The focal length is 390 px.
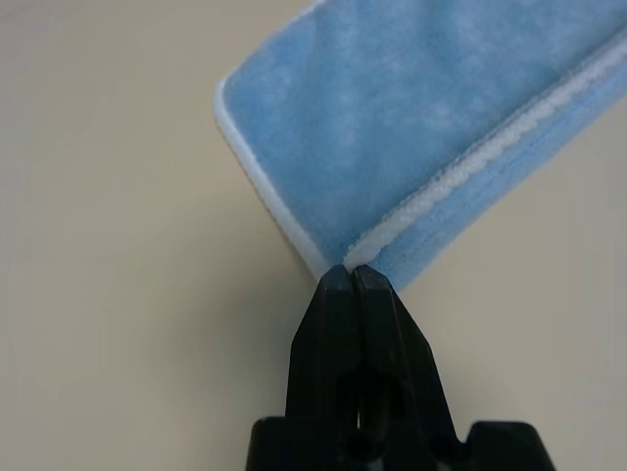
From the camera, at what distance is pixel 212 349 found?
208 mm

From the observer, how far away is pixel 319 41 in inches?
7.82

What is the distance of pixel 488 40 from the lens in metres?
0.180

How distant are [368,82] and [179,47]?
164mm

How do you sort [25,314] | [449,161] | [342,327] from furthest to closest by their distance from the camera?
[25,314], [449,161], [342,327]

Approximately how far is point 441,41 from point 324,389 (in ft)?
0.588

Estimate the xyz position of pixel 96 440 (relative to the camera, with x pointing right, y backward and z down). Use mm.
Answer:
(-114, -201, 105)

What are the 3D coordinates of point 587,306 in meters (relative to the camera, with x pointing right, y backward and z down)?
(0.137, -0.191, 0.033)

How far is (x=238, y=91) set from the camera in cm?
20.7

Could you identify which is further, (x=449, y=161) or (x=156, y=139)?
(x=156, y=139)

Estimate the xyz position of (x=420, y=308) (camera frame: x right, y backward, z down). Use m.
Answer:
(0.055, -0.196, 0.035)

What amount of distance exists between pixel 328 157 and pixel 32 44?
275mm

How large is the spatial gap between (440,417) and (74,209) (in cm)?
25.5

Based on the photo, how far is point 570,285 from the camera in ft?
0.640

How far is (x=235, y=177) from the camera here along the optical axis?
0.779ft

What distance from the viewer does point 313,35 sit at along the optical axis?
0.657 ft

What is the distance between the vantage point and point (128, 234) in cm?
23.6

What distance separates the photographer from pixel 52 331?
0.223 metres

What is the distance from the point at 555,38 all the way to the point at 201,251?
0.209 m

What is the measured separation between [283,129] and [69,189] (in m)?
0.157

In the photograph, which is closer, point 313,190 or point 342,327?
point 342,327

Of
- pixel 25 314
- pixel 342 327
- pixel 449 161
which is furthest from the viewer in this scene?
pixel 25 314

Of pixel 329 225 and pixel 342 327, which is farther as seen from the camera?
pixel 329 225
